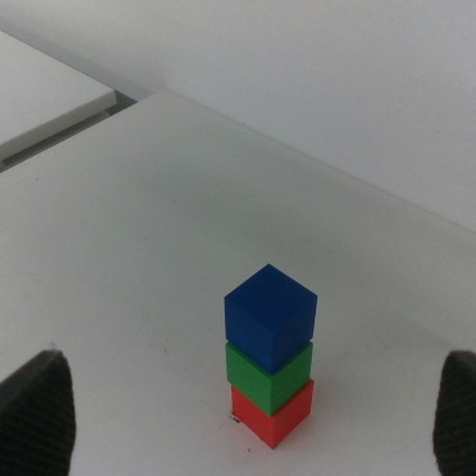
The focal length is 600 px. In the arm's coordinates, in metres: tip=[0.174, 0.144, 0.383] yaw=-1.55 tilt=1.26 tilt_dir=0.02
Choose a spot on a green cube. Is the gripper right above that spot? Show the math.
Green cube: at (269, 389)
Spot straight below the gripper: below the image
Offset right in the image ≈ 0.024 m
Offset up in the image ≈ 0.212 m
Image right, in the arm's axes = (cos(yaw), sin(yaw)) = (cos(-1.55), sin(-1.55)) = (0.021, -1.000)
Image up, in the arm's axes = (-sin(yaw), cos(yaw)) = (1.000, 0.021)
Move = offset right × image right + offset up × image up = 0.024 × (0.021, -1.000) + 0.212 × (1.000, 0.021) = (0.213, -0.020) m
Target = tip + move = (0.174, 0.144) + (0.213, -0.020) = (0.387, 0.124) m
Length of the move = √(0.213² + (-0.020)²) = 0.214 m
Lined up (within 0.02 m)? 0.214 ≥ 0.02, so no
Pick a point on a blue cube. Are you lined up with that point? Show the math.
Blue cube: at (269, 306)
Spot straight below the gripper: below the image
Offset right in the image ≈ 0.024 m
Offset up in the image ≈ 0.231 m
Image right, in the arm's axes = (cos(yaw), sin(yaw)) = (cos(-1.55), sin(-1.55)) = (0.021, -1.000)
Image up, in the arm's axes = (-sin(yaw), cos(yaw)) = (1.000, 0.021)
Move = offset right × image right + offset up × image up = 0.024 × (0.021, -1.000) + 0.231 × (1.000, 0.021) = (0.232, -0.019) m
Target = tip + move = (0.174, 0.144) + (0.232, -0.019) = (0.406, 0.125) m
Length of the move = √(0.232² + (-0.019)²) = 0.233 m
Lined up (within 0.02 m)? 0.233 ≥ 0.02, so no
